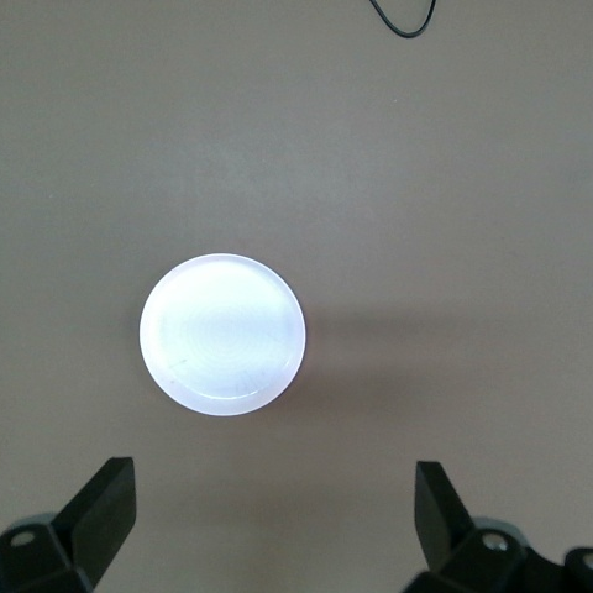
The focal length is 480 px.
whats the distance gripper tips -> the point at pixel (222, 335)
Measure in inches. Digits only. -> 15.6
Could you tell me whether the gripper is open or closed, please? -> The gripper is open.
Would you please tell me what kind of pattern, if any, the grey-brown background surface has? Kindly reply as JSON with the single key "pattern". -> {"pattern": "plain"}
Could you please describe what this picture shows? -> A round, whitish, disc-like object sits on a plain grey-brown surface, with two black gripper fingers at the bottom corners and a bit of dark cable at the top edge.
